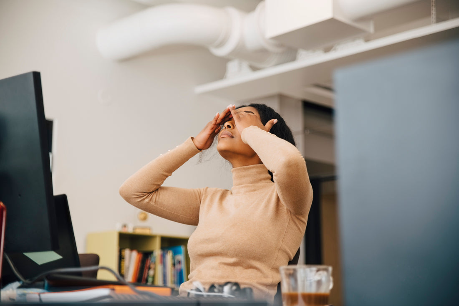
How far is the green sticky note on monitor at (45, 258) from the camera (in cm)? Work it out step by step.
Opposite edges: (23, 253), (62, 257)
Actual size ≈ 8.3 cm
Size in pixels = √((62 − 23)² + (257 − 253)²) = 39 px
Focal length ≈ 510 px
Depth = focal length × actual size / size in pixels = 510 × 8.3 / 39 = 108.5 cm
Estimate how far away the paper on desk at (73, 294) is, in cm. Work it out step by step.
Opposite edges: (25, 299), (110, 293)
Actual size ≈ 11.6 cm
Size in pixels = √((110 − 25)² + (299 − 293)²) = 85 px
Depth = focal length × actual size / size in pixels = 510 × 11.6 / 85 = 69.6 cm
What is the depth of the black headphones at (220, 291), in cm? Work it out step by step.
Opposite edges: (187, 291), (253, 293)
Actual size ≈ 11.2 cm
Size in pixels = √((253 − 187)² + (293 − 291)²) = 66 px
Depth = focal length × actual size / size in pixels = 510 × 11.2 / 66 = 86.5 cm
